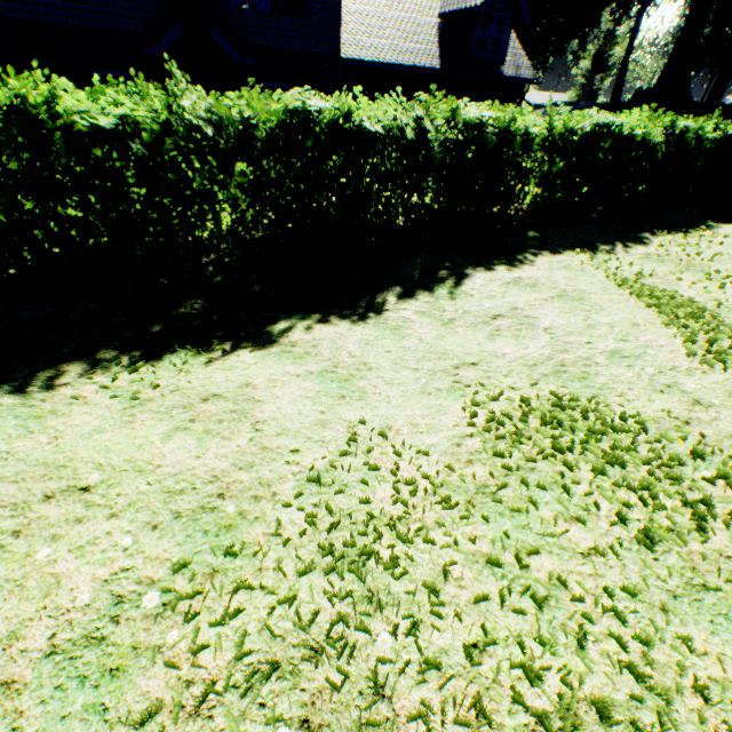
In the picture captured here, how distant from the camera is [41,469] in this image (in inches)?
117

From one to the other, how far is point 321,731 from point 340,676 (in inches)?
8.6

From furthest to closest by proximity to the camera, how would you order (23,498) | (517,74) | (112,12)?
(517,74) > (112,12) > (23,498)

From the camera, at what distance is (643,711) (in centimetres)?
187

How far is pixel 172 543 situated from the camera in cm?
250

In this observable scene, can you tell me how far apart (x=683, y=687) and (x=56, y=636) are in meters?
3.45

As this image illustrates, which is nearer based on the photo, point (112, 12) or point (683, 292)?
point (683, 292)

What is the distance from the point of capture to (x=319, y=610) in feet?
7.09

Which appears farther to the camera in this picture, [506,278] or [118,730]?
[506,278]

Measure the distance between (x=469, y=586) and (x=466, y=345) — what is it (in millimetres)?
3107

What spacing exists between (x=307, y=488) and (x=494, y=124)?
7.36 m

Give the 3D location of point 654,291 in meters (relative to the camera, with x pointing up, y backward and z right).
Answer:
(1.26, -6.14, 4.85)

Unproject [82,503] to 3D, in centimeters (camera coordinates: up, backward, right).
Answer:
(-103, -273, -211)

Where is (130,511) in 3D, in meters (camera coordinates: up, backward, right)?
(-1.07, -2.69, -1.72)

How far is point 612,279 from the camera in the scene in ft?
20.4

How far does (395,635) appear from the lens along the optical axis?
2051 millimetres

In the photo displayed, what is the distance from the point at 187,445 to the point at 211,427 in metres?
0.26

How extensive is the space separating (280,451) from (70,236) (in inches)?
166

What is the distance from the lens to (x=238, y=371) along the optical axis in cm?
410

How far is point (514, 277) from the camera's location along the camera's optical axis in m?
6.21

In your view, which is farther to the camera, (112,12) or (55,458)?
(112,12)

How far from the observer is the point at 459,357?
4629mm

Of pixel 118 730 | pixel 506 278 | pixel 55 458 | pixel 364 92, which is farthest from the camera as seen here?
pixel 364 92
